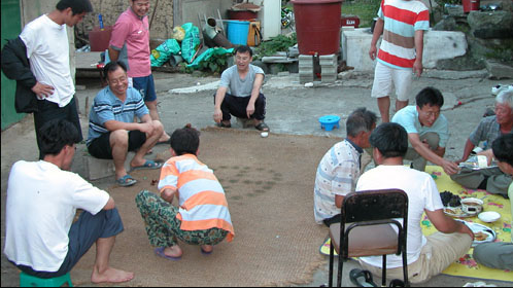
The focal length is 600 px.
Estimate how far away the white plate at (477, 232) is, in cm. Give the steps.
Edges: (459, 220), (495, 238)
Physical span ≈ 29.7 cm
Span in pixels = √((495 − 459)² + (238 − 220)²) = 40 px
Depth = focal length × physical span ÷ span in pixels = 600 × 29.7 ÷ 40 = 445.5 cm
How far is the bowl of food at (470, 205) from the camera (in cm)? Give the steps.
Edges: (460, 205), (483, 205)
Physical span ≈ 18.0 cm
Span in pixels = 483 − 460 = 23 px
Depth = focal length × physical span ÷ span in pixels = 600 × 18.0 ÷ 23 = 469.6 cm
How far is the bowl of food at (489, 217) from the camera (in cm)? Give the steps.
Edges: (477, 216), (501, 216)
Physical span ≈ 17.9 cm
Span in pixels = 501 − 477 = 24 px
Depth = focal length × physical span ÷ span in pixels = 600 × 17.9 ÷ 24 = 447.5 cm
